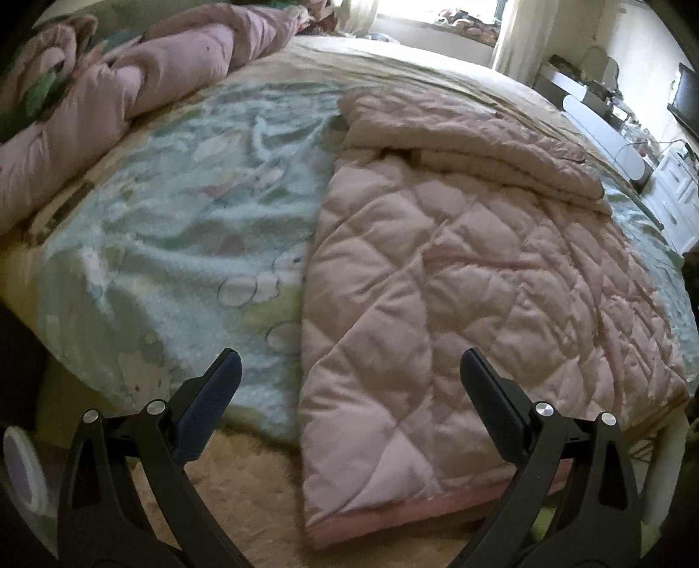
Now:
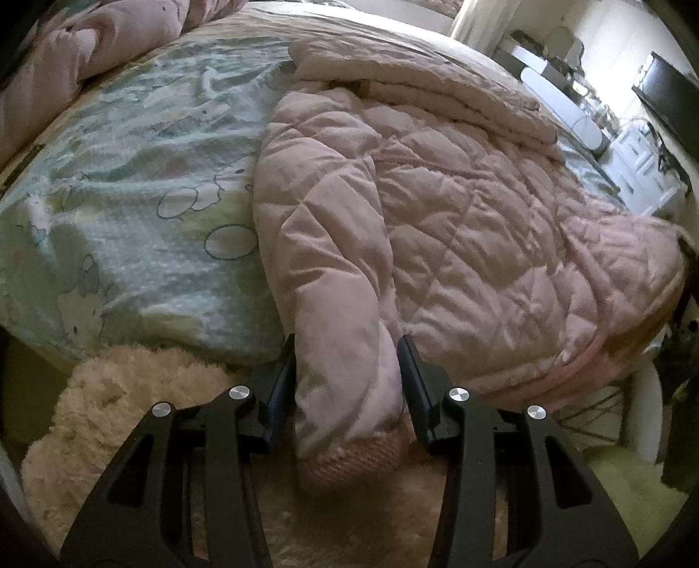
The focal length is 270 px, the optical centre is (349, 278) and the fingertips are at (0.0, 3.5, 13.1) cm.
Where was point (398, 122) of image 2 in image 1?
[450, 204]
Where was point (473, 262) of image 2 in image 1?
[509, 366]
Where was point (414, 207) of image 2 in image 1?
[460, 315]
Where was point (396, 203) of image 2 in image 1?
[442, 310]
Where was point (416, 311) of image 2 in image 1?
[450, 415]
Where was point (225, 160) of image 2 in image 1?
[282, 243]
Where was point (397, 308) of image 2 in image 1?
[432, 413]
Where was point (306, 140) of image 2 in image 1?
[356, 244]
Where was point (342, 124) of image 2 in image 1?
[393, 217]
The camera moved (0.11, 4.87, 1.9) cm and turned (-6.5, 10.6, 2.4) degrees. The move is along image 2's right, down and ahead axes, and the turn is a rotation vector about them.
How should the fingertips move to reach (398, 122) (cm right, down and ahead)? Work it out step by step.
Same point in image 1: (450, 204)
Lens distortion: too large to triangulate
Depth ≈ 23.0 cm
Right of the camera ≈ 4.9 cm
Down from the camera ≈ -15.3 cm
From the fingertips = (right, down, depth) − fingertips = (4.9, -15.3, 23.0) − (0.0, 3.5, 13.1) = (4.9, -18.8, 9.9) cm
Would closing now pinch that exact spot? no
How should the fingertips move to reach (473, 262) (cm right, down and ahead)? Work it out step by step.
Same point in image 1: (509, 366)
Lens distortion: too large to triangulate
Depth ≈ 16.0 cm
Right of the camera ≈ 8.0 cm
Down from the camera ≈ -1.1 cm
From the fingertips = (right, down, depth) − fingertips = (8.0, -1.1, 16.0) − (0.0, 3.5, 13.1) = (8.0, -4.6, 2.9) cm
Would closing now pinch that exact spot? no
